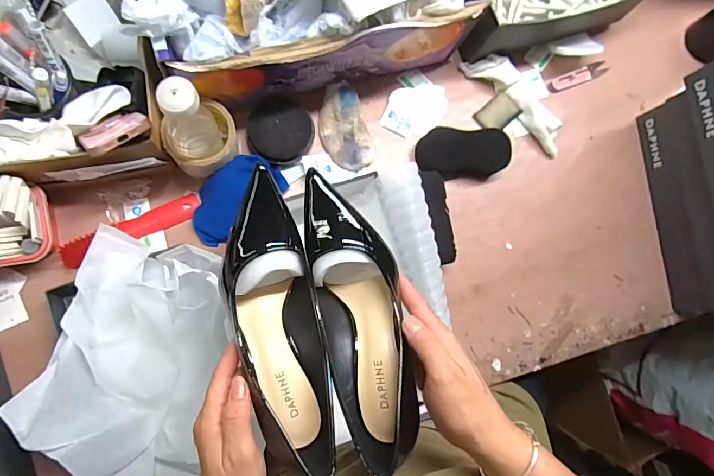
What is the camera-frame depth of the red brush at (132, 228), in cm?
57.8
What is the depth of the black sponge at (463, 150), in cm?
61.2
